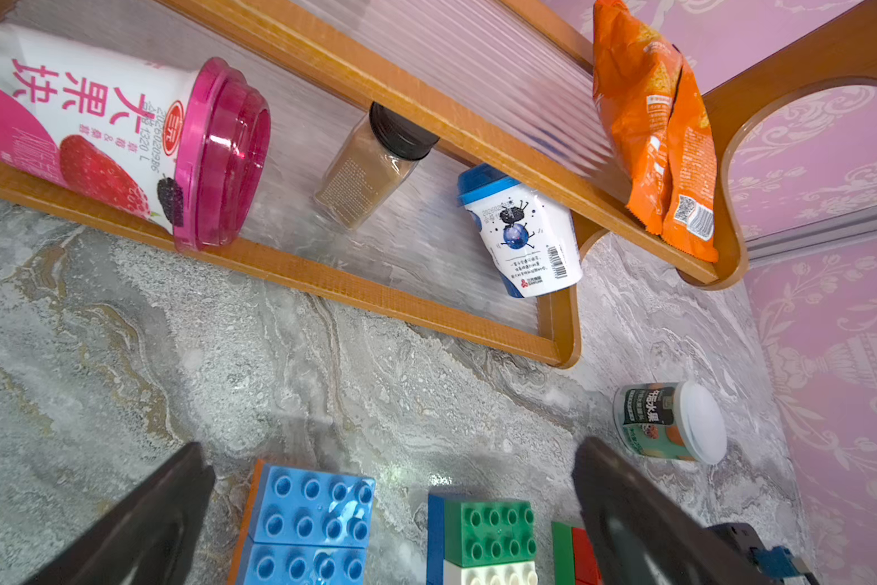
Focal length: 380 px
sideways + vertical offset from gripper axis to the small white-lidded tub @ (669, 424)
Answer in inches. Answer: 10.2 in to the right; 8.5 in down
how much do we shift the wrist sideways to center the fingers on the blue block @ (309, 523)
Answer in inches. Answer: 1.8 in to the left
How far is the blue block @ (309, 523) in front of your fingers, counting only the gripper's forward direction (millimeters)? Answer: Approx. 53 mm
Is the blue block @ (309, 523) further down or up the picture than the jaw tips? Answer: Down
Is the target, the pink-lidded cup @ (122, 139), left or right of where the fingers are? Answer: Left
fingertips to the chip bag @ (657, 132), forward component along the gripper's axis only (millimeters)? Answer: Approx. 147 mm
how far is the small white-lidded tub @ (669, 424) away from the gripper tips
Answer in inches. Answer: Approx. 15.1 in
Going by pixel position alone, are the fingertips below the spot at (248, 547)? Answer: No
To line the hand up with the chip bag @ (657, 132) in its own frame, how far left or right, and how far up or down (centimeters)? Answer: 14.4 cm to the right; 4.5 cm up
